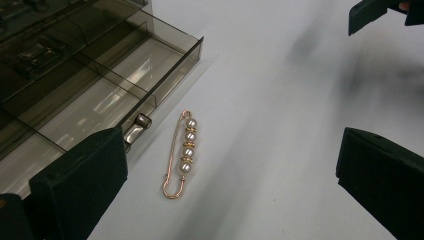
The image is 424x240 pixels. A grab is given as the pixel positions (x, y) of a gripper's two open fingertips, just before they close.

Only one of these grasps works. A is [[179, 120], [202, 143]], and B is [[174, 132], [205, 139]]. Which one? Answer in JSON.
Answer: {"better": "B", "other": "slips"}

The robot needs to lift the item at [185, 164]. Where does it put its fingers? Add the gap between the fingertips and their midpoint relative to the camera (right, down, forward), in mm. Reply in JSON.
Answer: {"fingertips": [[170, 142], [207, 147]], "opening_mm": 31, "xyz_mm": [-19, 21, 181]}

